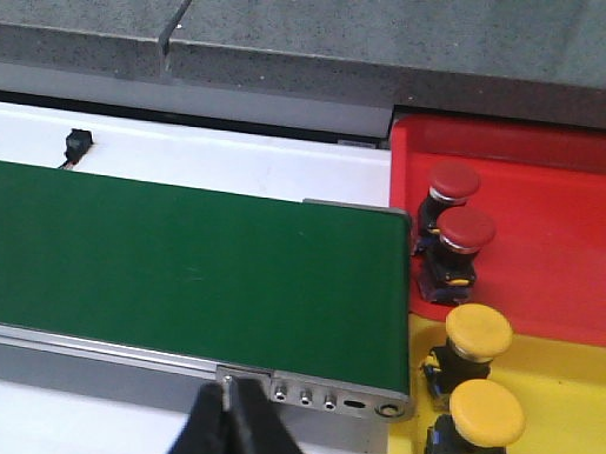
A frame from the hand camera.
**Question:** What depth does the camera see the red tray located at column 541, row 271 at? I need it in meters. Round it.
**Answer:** 0.47 meters

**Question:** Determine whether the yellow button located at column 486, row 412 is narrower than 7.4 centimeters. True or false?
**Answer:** true

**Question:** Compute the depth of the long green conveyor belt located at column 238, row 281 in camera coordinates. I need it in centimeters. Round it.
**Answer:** 38 centimeters

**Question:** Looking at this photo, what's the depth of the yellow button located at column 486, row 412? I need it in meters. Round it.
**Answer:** 0.30 meters

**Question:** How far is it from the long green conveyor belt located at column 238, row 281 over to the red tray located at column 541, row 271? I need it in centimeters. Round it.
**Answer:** 26 centimeters

